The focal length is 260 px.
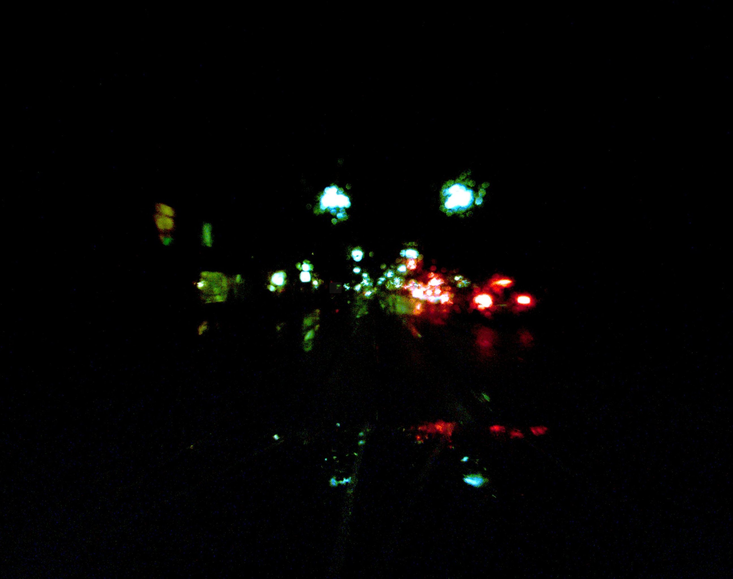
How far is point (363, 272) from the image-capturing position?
5883cm

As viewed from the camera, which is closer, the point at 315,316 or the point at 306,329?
the point at 306,329

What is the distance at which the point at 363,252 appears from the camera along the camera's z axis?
4935cm

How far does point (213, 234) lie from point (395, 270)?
42.3 m

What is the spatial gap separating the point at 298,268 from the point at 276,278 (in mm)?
10766

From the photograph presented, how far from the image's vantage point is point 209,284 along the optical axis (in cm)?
1966

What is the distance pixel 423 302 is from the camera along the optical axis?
30.0 meters

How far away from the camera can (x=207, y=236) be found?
72.2 feet

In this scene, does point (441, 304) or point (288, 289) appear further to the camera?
point (288, 289)

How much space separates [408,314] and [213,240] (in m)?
16.4

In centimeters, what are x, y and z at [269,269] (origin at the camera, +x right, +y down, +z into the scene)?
(-1188, -279, 3116)

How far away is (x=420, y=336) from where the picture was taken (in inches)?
347

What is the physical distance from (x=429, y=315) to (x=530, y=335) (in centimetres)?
611

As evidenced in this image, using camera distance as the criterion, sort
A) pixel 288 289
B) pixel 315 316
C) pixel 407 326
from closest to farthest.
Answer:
pixel 407 326 < pixel 315 316 < pixel 288 289

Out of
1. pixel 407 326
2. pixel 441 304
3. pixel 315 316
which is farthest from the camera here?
pixel 441 304

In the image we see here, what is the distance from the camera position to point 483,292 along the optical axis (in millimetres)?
10873

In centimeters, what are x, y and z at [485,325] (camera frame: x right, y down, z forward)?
(495, 141, 1087)

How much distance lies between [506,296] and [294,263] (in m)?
36.2

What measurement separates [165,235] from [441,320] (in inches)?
676

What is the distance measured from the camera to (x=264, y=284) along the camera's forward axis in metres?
29.7

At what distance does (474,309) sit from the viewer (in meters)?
11.9

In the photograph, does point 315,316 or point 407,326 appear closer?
point 407,326

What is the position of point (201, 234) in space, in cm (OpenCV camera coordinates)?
(-1224, -421, 1889)
